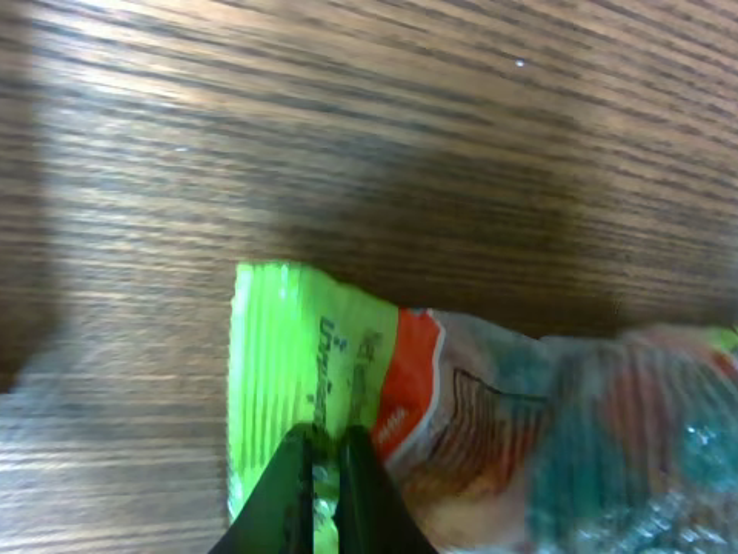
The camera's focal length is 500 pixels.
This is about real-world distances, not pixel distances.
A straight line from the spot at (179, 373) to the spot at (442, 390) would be 4.9 centimeters long.
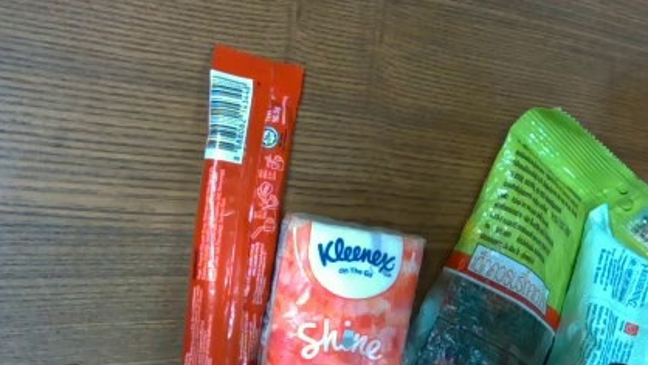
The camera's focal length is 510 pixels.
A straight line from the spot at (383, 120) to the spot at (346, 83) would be 2.2 centimeters long.
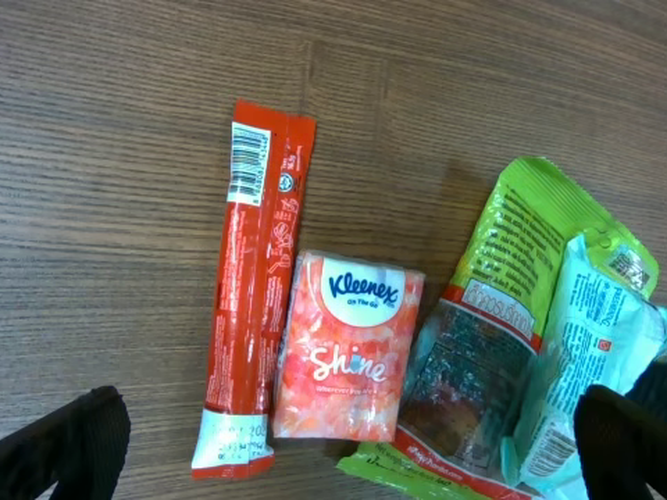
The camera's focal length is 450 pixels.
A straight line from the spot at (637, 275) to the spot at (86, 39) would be 29.8 centimeters long.
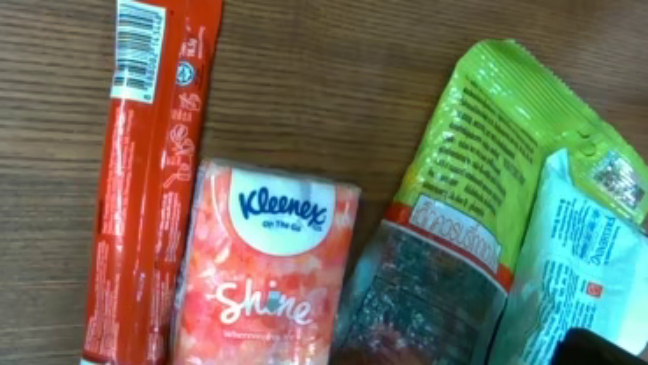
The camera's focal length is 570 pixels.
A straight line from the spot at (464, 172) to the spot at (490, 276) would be 4.1 centimeters long.
